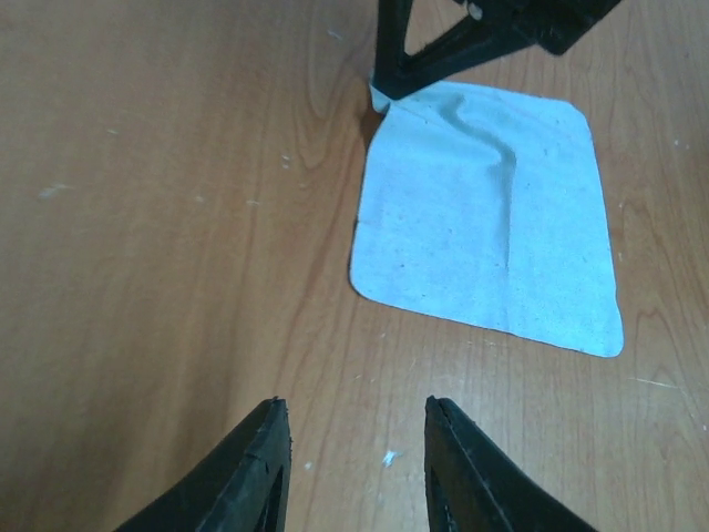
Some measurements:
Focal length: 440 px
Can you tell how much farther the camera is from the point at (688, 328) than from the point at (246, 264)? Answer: My estimate is 6.2 centimetres.
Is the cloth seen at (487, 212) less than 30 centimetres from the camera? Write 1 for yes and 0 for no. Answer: 1
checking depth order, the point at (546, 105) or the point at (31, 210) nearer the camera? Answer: Should be the point at (31, 210).
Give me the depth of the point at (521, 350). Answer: The depth is 18.1 centimetres.
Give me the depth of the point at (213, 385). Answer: Approximately 13.9 centimetres.
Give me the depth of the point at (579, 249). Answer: Roughly 21.1 centimetres.
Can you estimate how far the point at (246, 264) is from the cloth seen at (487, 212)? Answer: Around 11.3 centimetres.
